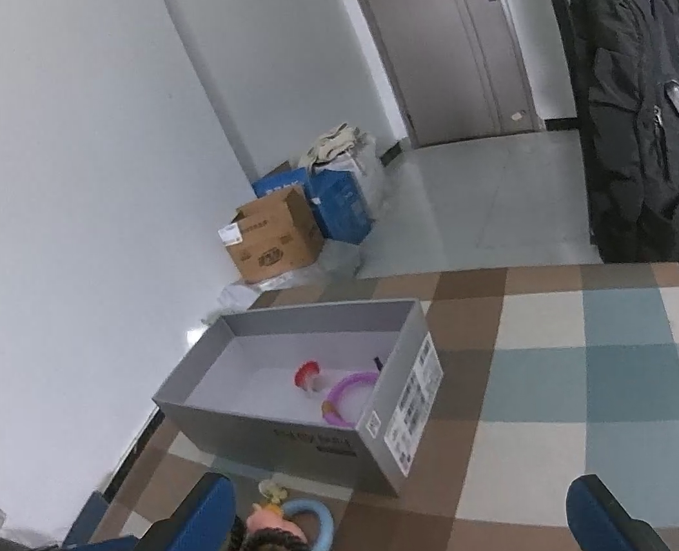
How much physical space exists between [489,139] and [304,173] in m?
1.479

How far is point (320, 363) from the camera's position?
30.1 cm

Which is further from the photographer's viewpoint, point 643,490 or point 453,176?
point 453,176

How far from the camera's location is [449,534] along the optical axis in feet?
0.513

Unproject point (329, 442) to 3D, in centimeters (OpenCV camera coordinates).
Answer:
(-0.6, 7.8, 17.7)

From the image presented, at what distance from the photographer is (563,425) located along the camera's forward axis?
179 millimetres

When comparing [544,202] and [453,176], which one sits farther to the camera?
[453,176]

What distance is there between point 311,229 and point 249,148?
0.500 metres

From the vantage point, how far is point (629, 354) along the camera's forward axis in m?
0.196

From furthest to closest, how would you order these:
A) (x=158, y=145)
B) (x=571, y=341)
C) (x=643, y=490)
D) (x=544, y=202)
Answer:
(x=544, y=202) > (x=158, y=145) > (x=571, y=341) > (x=643, y=490)

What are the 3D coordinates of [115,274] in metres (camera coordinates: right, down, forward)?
(-0.637, -0.035, 1.005)

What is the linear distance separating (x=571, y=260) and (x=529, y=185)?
64.0cm

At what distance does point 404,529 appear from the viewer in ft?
0.554

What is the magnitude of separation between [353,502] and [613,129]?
435 millimetres

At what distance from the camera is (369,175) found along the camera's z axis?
1.630 metres

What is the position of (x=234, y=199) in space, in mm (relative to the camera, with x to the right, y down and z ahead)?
(-379, -283, 1388)

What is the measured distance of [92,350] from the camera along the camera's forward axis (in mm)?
921

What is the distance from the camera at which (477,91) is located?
218.7 cm

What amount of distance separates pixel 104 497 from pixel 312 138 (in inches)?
65.15

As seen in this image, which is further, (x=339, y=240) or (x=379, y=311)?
(x=339, y=240)

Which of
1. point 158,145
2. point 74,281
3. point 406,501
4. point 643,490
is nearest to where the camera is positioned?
point 643,490

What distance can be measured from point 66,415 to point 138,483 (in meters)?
0.780

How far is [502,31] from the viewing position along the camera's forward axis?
6.193ft
